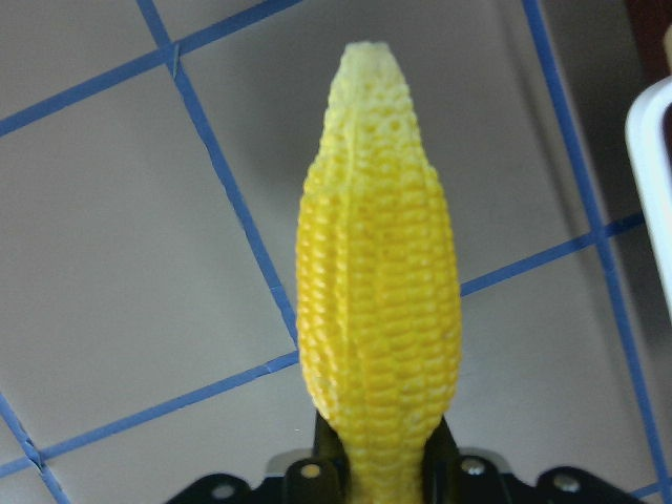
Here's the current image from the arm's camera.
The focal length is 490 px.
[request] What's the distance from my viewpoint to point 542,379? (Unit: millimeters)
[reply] I'd estimate 394 mm.
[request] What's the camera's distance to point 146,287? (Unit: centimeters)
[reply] Approximately 36.5 cm.
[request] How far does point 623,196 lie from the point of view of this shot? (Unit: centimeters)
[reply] 36.3 cm.
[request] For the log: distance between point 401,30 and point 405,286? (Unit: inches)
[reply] Somewhere around 10.5 in.
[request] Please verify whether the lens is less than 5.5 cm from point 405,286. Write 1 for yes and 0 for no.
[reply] 0
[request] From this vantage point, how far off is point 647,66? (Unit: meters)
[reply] I'd say 0.343 m.
